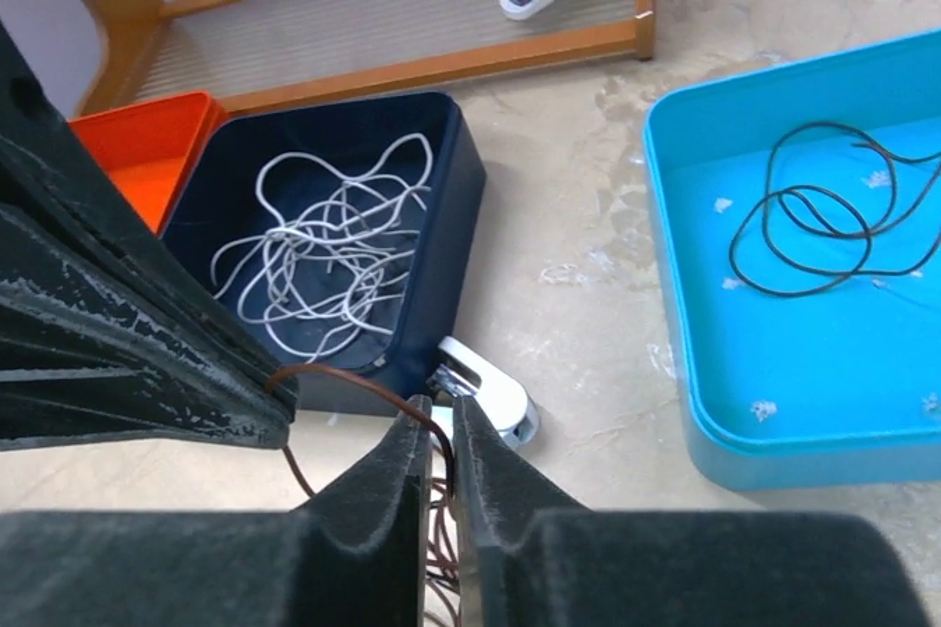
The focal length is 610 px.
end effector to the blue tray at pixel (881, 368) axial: 7.3 cm.
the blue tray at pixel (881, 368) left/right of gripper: Right.
